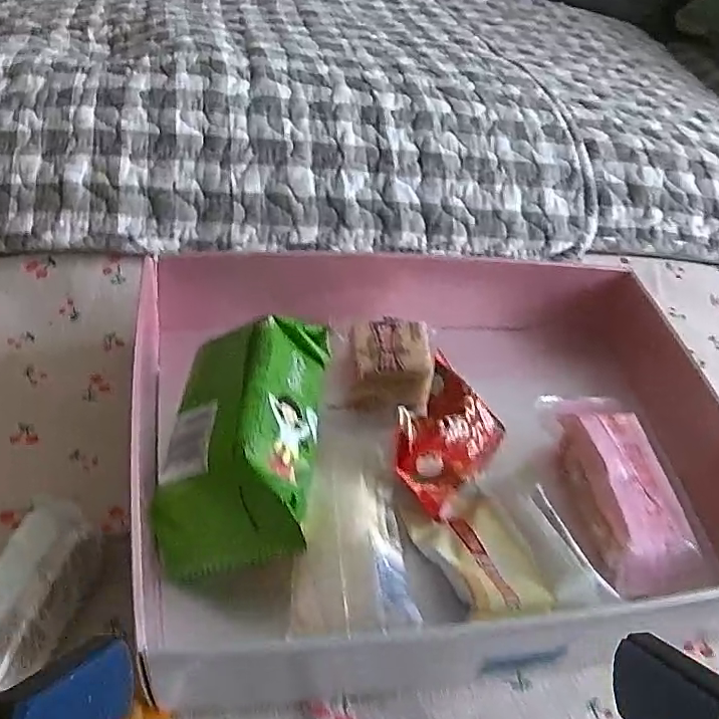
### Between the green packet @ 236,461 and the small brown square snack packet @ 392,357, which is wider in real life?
green packet

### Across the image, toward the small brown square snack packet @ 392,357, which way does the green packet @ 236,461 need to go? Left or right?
right

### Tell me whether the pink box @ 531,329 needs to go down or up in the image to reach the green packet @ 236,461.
down

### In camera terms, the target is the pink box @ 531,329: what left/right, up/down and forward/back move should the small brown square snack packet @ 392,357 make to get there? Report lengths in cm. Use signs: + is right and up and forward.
7.7, 2.6, 6.8

